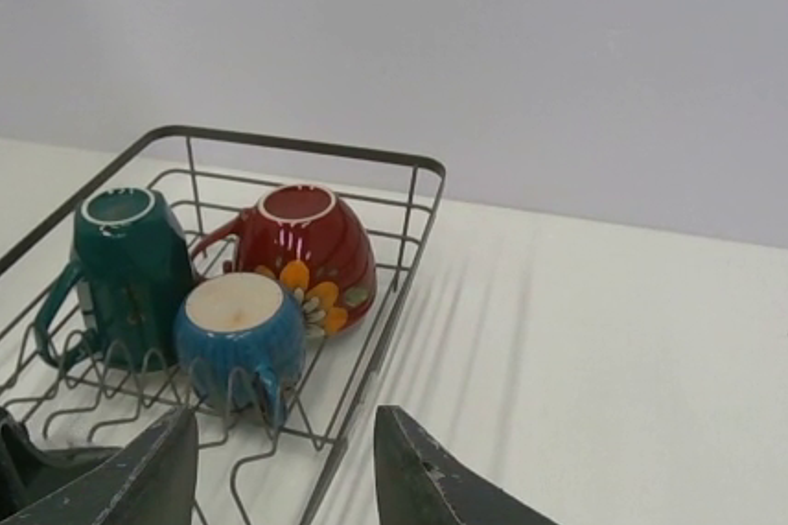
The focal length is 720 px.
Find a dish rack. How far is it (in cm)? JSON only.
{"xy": [267, 478], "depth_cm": 45.9}
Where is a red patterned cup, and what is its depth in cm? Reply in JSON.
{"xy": [299, 238], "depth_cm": 49.3}
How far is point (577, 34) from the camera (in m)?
0.569
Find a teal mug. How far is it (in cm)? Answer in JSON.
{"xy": [131, 275], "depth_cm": 45.4}
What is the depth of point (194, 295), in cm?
46.5
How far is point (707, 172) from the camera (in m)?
0.600
